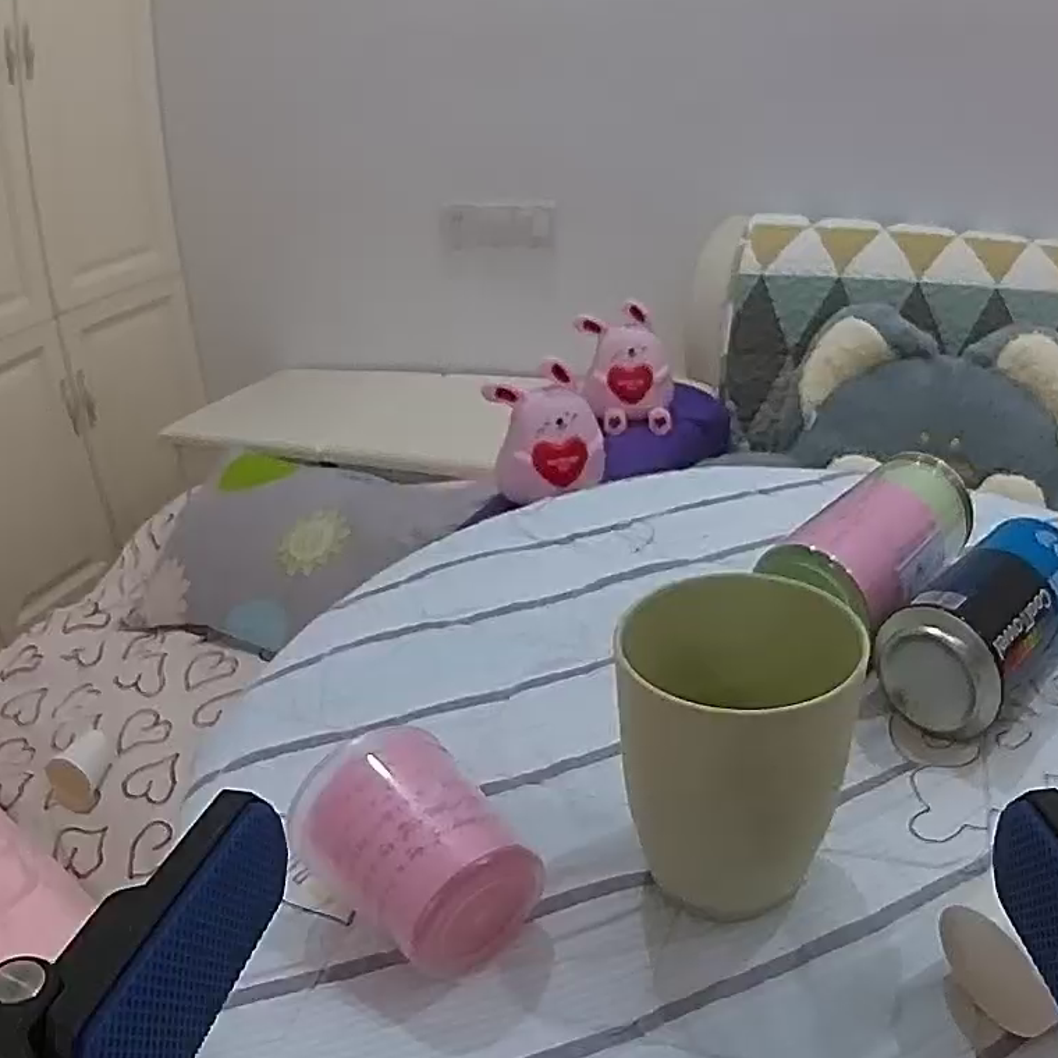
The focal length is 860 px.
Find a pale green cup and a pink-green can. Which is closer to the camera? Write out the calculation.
Pale green cup: at (734, 674), depth ≈ 30.0 cm
Pink-green can: at (897, 529), depth ≈ 40.4 cm
Depths: 30.0 < 40.4
Answer: pale green cup
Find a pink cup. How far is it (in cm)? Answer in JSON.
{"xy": [386, 812], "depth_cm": 25.8}
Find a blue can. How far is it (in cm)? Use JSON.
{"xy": [1012, 592], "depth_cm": 34.8}
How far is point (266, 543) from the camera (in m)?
1.191
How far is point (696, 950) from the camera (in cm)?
26.7
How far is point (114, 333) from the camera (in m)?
1.696
